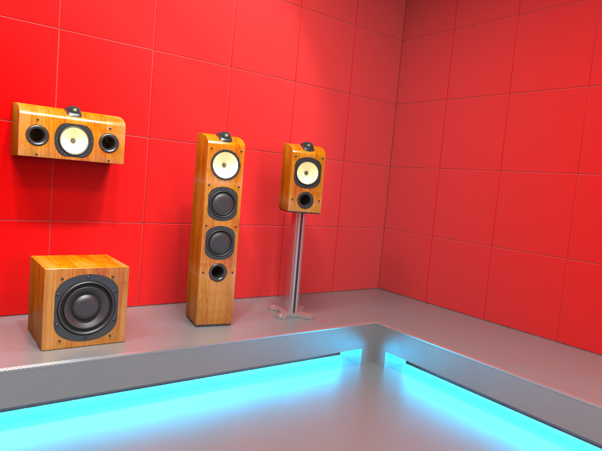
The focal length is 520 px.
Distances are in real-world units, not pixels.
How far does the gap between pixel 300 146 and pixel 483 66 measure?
57.2 inches

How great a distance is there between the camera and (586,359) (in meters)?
2.79

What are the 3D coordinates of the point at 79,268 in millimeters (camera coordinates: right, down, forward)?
(-975, 190, 2296)

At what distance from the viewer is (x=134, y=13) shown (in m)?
2.90

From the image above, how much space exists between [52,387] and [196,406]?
62 cm

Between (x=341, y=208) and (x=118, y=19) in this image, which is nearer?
(x=118, y=19)

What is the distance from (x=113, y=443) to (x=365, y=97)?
9.65 ft

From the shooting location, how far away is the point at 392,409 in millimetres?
2555

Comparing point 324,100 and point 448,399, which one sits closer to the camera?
point 448,399

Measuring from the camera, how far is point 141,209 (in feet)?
10.0

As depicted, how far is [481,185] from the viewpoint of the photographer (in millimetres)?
3533

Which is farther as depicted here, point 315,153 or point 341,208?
point 341,208

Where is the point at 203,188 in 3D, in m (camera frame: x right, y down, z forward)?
(-0.52, -0.20, 2.76)

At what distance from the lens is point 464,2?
3.67 m

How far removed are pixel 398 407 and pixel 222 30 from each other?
2403 millimetres

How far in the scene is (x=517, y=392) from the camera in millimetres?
2443

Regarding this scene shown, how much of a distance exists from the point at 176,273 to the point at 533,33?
2677 millimetres

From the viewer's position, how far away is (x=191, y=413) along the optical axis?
2.32 m

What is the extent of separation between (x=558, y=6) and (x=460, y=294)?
1921 millimetres

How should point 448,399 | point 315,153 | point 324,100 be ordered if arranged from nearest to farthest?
point 448,399 < point 315,153 < point 324,100

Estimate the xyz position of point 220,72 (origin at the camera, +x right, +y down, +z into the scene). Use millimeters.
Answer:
(-500, -954, 3246)

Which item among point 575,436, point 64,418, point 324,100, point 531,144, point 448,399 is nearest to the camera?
point 64,418

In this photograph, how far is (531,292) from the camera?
323 centimetres
